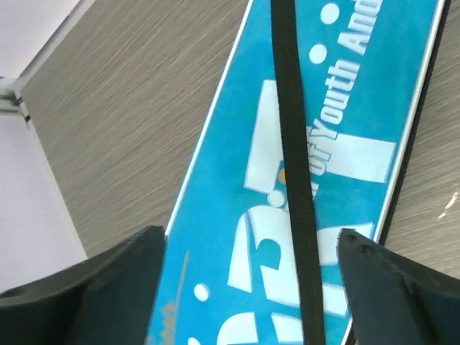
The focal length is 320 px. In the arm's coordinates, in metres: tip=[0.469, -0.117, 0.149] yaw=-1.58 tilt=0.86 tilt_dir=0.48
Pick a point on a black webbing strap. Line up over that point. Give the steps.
Black webbing strap: at (292, 120)
Going straight down, the gripper lands at: (314, 203)
Error right in the picture ≈ -0.016 m
Error up in the picture ≈ 0.060 m
Picture right, in the arm's axes = (cos(yaw), sin(yaw)) = (cos(-1.58), sin(-1.58)) = (-0.009, -1.000)
Picture up, in the arm's axes = (-sin(yaw), cos(yaw)) = (1.000, -0.009)
Move = error right * picture right + error up * picture up = -0.016 * (-0.009, -1.000) + 0.060 * (1.000, -0.009) = (0.060, 0.015) m
Goal = tip + move = (0.469, -0.117) + (0.060, 0.015) = (0.529, -0.102) m
Length of the move = sqrt(0.060^2 + 0.015^2) = 0.062 m
Already lined up (within 0.02 m)? 0.062 >= 0.02, so no
